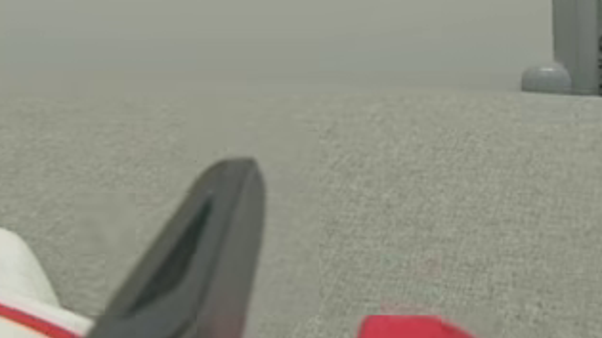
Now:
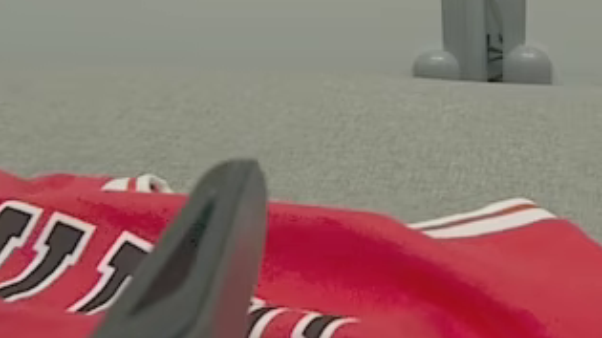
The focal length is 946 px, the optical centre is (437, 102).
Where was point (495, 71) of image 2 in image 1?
out of view
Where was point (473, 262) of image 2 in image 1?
out of view
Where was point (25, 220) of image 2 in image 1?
hidden
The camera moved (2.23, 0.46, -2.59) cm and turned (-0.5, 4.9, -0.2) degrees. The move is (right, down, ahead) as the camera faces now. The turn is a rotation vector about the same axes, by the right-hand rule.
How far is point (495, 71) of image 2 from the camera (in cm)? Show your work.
In image 1: out of view, so can't triangulate
Depth by eye ≈ 79.6 cm
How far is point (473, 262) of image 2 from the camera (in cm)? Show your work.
In image 1: out of view, so can't triangulate
Depth by eye ≈ 22.2 cm
